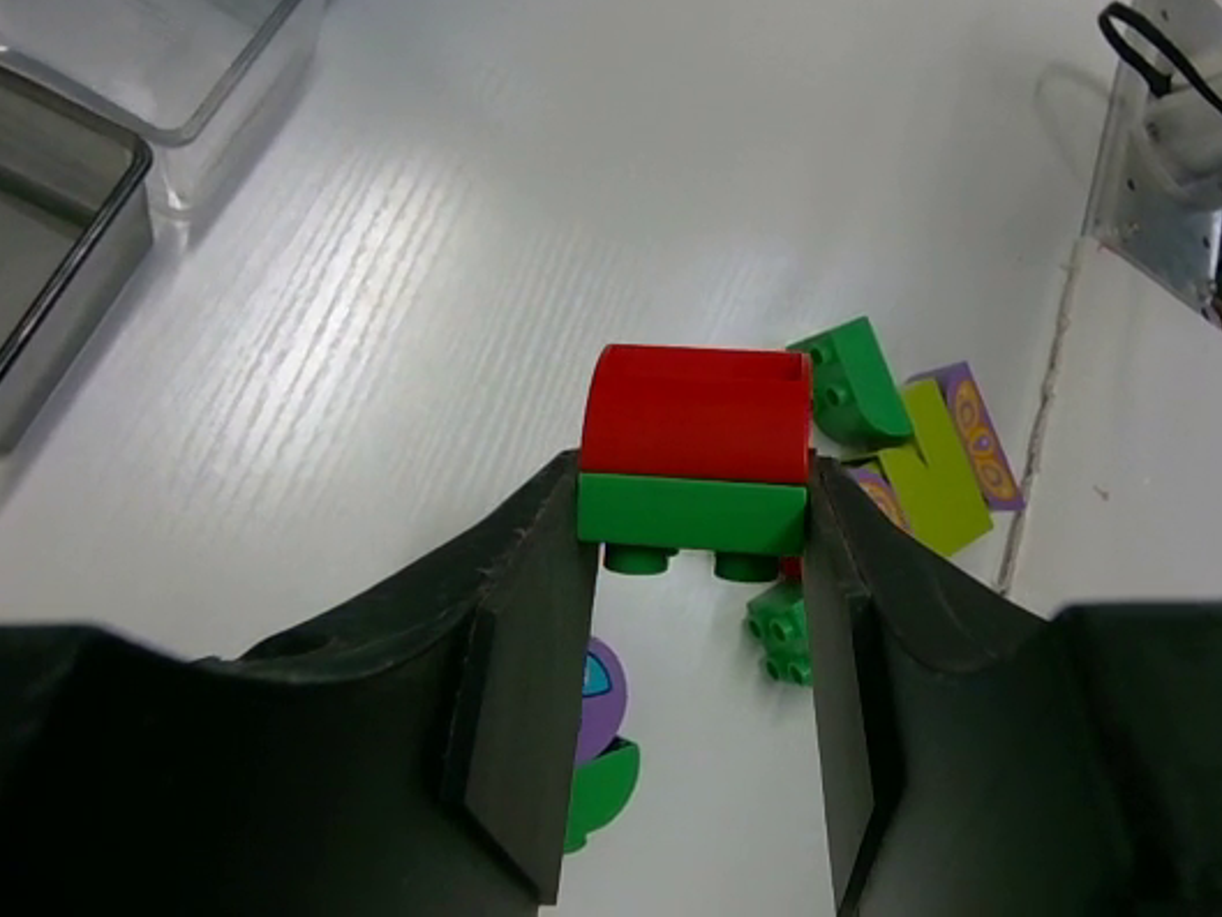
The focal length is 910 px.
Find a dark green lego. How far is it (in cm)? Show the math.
Position in the image: (855, 396)
Opposite edges: (827, 330), (873, 446)
Size in pixels = sqrt((873 - 827)**2 + (446 - 330)**2) = 125 px
Physical size ~ 4.8 cm
Depth = focal length * physical size / size in pixels = 910 * 4.8 / 125 = 34.9 cm
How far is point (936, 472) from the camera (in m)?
0.341
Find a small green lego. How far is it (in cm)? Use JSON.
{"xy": [645, 518], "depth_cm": 12.4}
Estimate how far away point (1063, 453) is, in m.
0.411
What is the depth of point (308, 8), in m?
0.245
